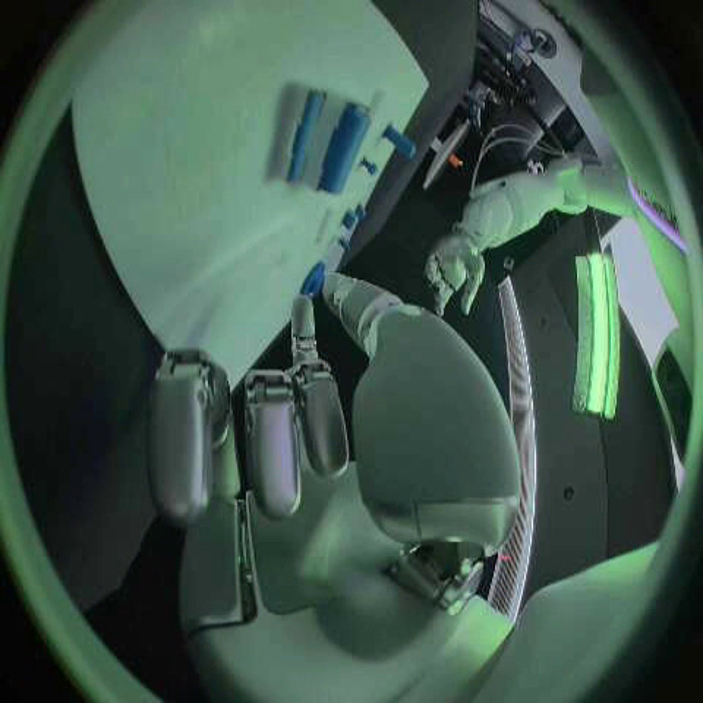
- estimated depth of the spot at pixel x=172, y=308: 96 mm.
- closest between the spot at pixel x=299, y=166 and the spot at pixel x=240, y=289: The spot at pixel x=299, y=166.
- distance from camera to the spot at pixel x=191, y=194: 67 mm.
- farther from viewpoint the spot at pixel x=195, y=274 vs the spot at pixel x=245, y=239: The spot at pixel x=245, y=239.
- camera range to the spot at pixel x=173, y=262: 80 mm.
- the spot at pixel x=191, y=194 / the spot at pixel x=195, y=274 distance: 45 mm.
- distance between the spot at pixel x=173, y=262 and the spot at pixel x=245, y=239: 58 mm.
